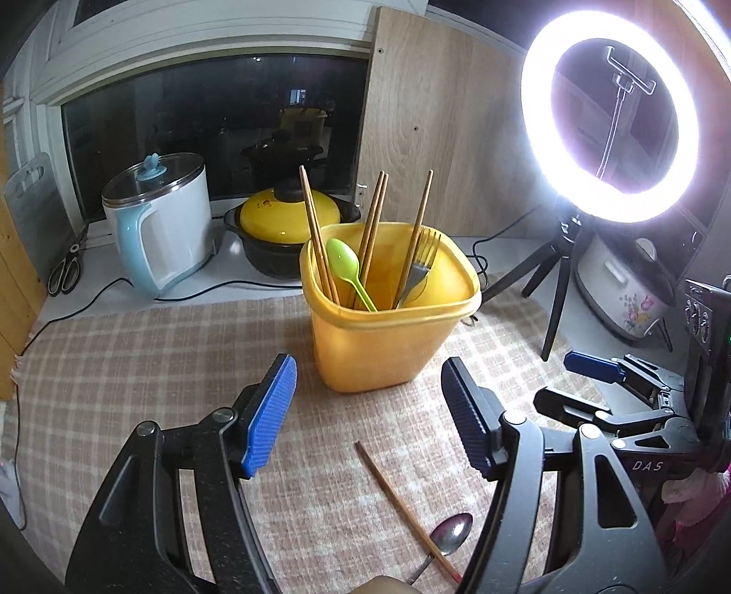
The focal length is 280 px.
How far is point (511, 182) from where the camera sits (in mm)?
514

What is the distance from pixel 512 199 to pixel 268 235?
1.680 feet

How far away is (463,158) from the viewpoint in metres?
0.452

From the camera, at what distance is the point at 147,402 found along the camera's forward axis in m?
0.216

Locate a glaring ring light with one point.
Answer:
(612,114)

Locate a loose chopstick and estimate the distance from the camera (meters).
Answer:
(400,505), 0.198 meters

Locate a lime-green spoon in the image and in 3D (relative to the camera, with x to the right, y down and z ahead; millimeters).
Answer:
[350,270], at (-14, -17, 245)

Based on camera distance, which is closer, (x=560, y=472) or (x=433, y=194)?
(x=560, y=472)

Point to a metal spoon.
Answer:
(450, 539)

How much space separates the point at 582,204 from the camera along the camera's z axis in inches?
9.76

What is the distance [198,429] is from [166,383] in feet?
0.824

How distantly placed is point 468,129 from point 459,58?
0.136 m

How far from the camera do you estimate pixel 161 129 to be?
34.3 centimetres

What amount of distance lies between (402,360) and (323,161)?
41.9 centimetres

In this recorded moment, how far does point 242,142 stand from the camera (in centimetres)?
42.5

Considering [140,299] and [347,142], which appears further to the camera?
[347,142]

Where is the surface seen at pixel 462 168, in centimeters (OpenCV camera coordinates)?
(17.6, -22.2, 46.6)

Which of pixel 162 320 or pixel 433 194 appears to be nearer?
pixel 162 320

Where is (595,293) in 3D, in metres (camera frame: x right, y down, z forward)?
(0.472, 0.008, 0.439)

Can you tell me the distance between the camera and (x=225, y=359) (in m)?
0.280

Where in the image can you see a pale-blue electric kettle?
(160, 220)

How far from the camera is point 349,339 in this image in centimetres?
20.1

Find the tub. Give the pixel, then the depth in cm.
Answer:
[389,320], 18.4 cm
